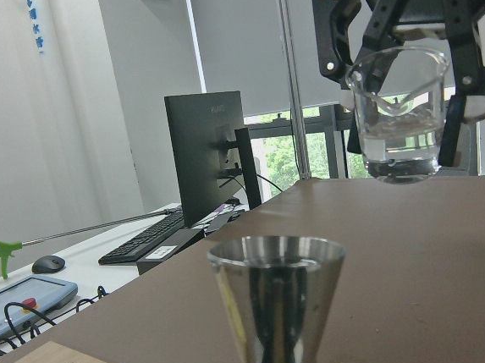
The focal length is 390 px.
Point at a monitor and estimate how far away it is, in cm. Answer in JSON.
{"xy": [212, 150], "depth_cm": 110.3}
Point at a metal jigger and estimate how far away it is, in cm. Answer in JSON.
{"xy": [276, 281], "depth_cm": 11.2}
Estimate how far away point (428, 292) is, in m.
0.568
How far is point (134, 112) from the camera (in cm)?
243.6
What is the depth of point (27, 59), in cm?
258.3
